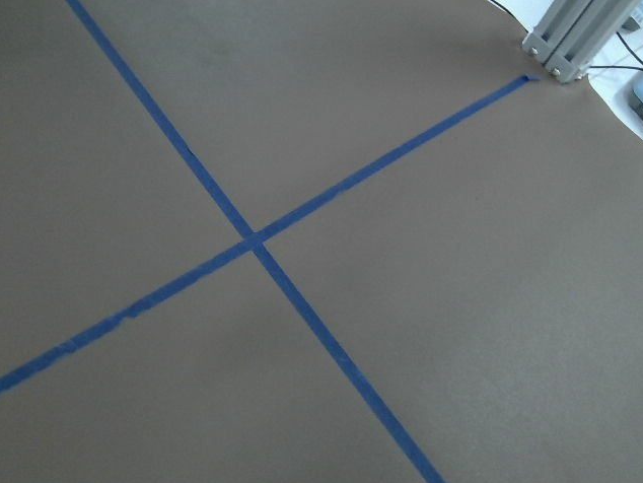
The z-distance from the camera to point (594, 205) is 43 cm.
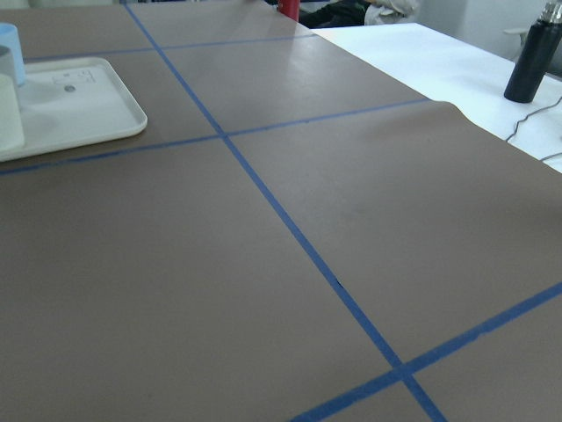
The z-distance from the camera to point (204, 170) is 51 cm.
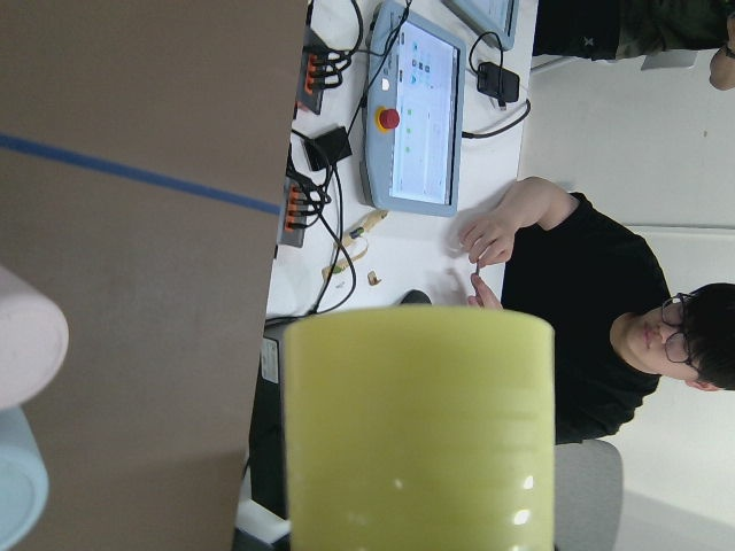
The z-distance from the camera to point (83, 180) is 40 cm.
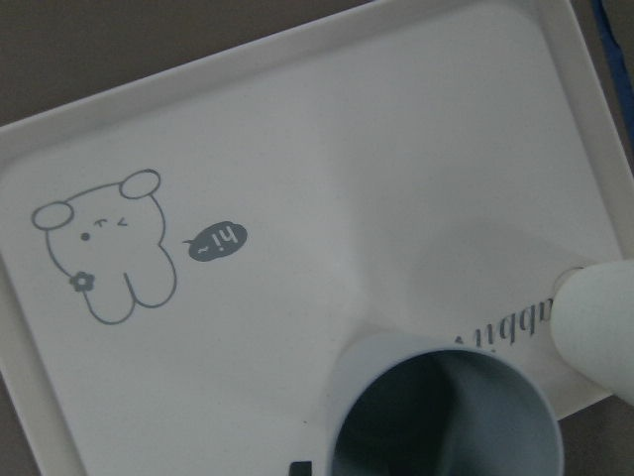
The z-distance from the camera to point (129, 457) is 20 cm.
